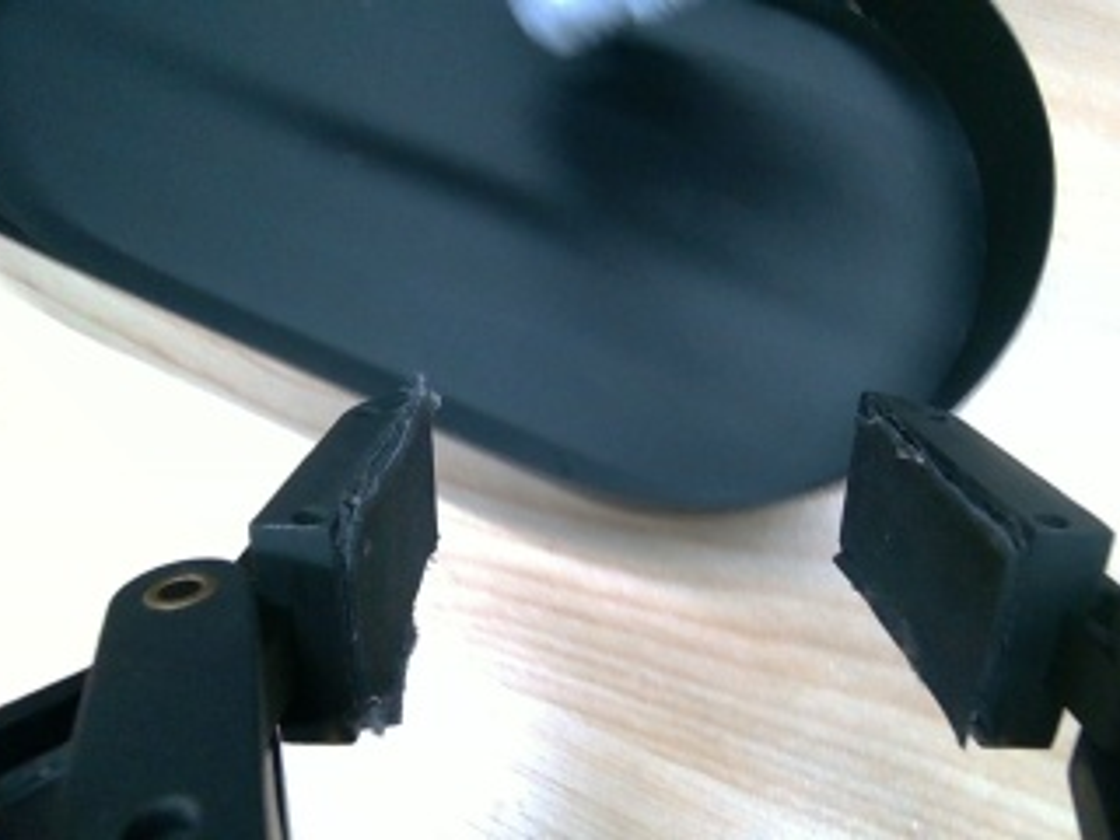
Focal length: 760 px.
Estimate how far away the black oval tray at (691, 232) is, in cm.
18.9
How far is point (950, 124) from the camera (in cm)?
19.4
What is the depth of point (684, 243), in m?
0.194
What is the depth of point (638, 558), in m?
0.182
